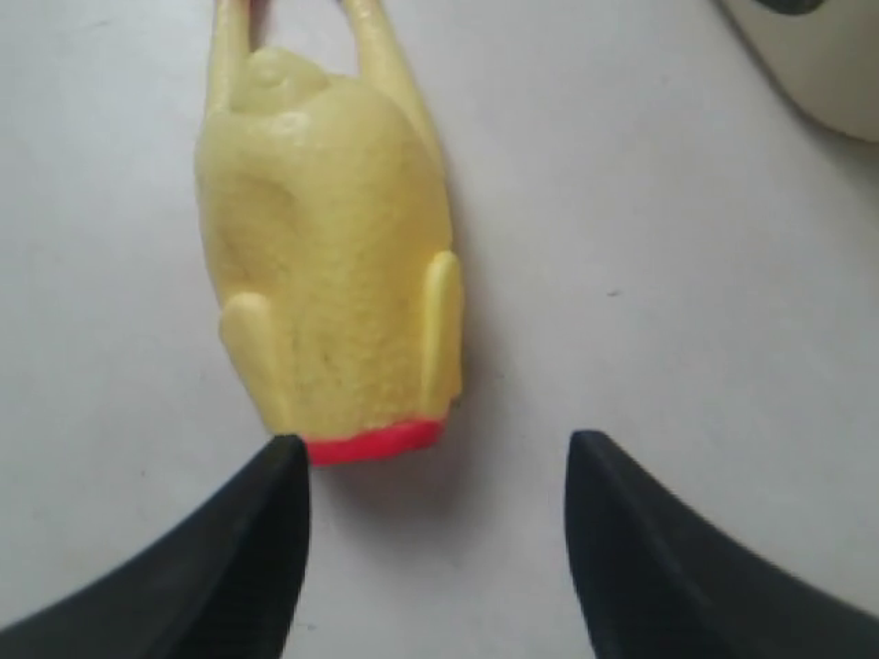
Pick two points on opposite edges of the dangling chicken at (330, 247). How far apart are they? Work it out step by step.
Real size ≈ 11.8 cm
Edges: (300, 56), (363, 458)
Size in pixels = √((363 - 300)² + (458 - 56)²) = 407 px
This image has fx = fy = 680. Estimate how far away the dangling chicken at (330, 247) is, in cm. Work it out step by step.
Distance from the camera = focal length · real size / size in pixels = 680 · 11.8 / 407 = 19.7 cm
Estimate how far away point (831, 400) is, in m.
0.243
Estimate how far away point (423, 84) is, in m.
0.275
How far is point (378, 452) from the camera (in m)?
0.194
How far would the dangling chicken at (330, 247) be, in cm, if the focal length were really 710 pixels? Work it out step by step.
Distance from the camera = focal length · real size / size in pixels = 710 · 11.8 / 407 = 20.6 cm
